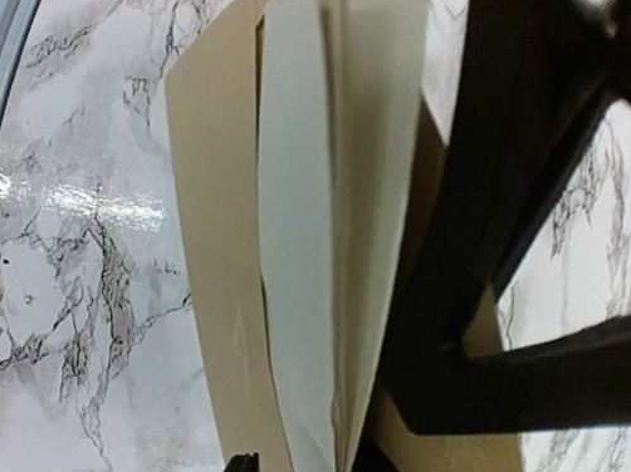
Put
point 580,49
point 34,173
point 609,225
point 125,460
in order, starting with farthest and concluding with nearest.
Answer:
point 609,225, point 125,460, point 34,173, point 580,49

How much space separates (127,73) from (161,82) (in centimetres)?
2.0

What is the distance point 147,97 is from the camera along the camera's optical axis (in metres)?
0.213

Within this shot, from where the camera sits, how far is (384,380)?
7.0 centimetres

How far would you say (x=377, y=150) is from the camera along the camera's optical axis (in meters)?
0.070

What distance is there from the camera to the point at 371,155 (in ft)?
0.234

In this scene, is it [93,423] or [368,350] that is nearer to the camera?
[368,350]

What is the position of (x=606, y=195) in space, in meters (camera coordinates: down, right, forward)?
(-0.038, 0.257, 0.325)

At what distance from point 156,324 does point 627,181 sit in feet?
1.347

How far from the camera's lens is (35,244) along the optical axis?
0.199m

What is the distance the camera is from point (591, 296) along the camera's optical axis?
326mm

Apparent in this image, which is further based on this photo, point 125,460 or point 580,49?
point 125,460

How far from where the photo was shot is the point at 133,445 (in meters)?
0.221

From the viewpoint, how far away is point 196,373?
0.230 metres

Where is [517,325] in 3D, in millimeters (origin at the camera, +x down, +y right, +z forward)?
(66, 152, 298)

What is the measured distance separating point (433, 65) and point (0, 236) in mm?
280

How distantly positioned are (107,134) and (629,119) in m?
0.433

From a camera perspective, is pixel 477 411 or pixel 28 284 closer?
pixel 477 411

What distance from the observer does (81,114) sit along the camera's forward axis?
203 mm

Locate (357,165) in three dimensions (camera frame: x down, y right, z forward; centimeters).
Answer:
(-1.2, 0.7, 7.4)

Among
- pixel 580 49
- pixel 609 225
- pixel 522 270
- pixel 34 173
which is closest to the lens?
pixel 580 49

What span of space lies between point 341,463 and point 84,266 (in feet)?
0.600

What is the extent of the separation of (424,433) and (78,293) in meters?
0.205
